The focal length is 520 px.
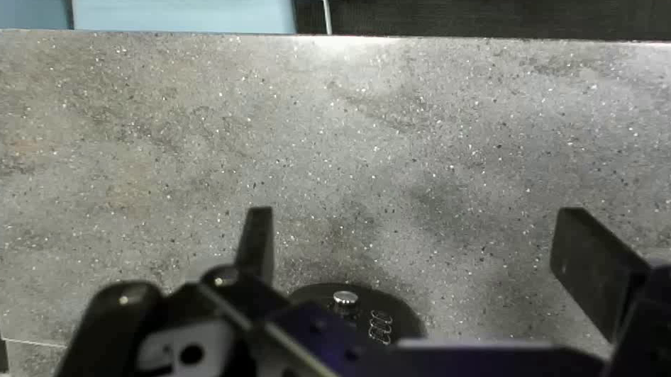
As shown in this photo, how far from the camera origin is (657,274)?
0.398ft

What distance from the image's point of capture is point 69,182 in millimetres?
575

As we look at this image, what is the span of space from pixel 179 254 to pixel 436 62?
1.113ft

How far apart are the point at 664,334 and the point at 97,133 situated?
56.4cm

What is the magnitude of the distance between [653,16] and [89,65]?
1.344 metres

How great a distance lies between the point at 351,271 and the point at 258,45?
248 millimetres

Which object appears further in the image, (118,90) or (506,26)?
(506,26)

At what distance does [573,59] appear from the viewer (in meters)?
0.461

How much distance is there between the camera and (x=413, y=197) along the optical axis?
517 millimetres

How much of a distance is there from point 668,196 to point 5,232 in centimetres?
70.4

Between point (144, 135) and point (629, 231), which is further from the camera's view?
point (144, 135)

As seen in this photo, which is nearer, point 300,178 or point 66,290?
point 300,178

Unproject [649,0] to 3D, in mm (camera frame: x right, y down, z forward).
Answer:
(777, -468, 1309)

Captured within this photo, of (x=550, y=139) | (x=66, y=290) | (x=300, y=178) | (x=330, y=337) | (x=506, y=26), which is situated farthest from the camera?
(x=506, y=26)

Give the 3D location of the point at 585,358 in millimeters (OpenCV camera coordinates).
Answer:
(45, 31, 97)

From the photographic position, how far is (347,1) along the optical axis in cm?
142.2

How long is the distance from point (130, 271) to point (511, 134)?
0.436 meters

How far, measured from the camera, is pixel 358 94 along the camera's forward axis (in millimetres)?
498

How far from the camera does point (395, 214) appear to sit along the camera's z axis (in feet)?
1.718

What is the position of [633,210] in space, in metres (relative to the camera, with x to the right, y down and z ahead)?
(0.272, 0.019, 0.488)

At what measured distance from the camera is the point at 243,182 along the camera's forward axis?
540 millimetres

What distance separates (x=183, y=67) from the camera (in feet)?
1.701

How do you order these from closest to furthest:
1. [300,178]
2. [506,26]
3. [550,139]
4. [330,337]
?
[330,337], [550,139], [300,178], [506,26]
